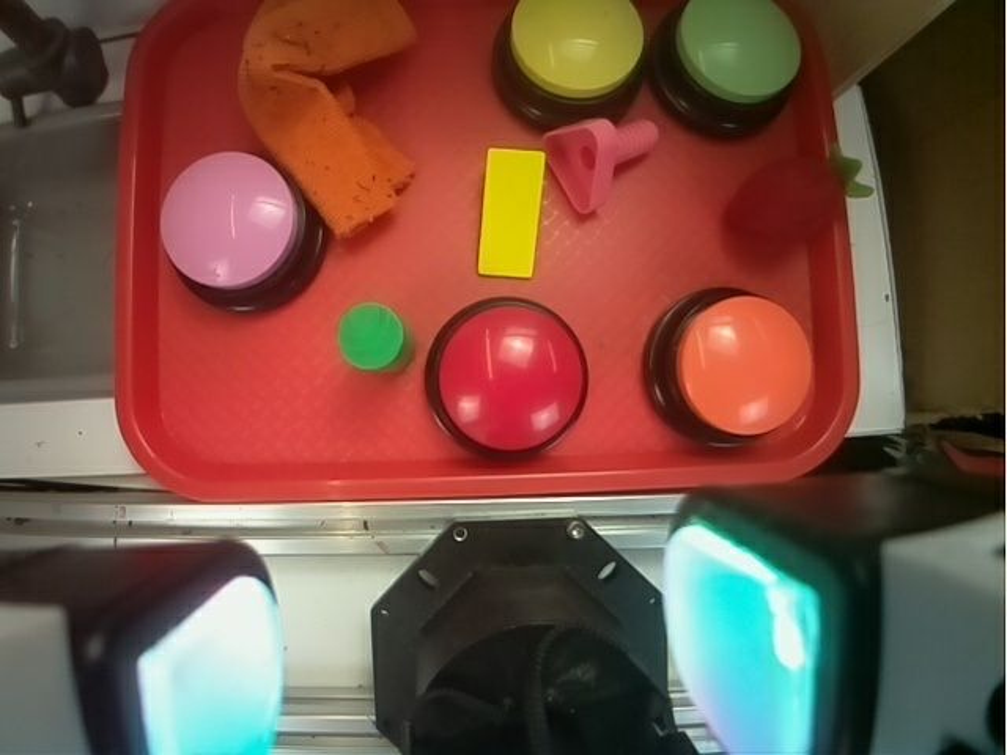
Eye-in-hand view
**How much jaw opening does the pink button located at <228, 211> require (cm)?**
Roughly 6.8 centimeters.

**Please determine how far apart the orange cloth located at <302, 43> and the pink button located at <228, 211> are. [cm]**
About 9.1 centimeters.

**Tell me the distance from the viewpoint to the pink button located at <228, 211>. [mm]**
Close to 248 millimeters.

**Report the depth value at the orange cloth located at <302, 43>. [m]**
0.245 meters, roughly.

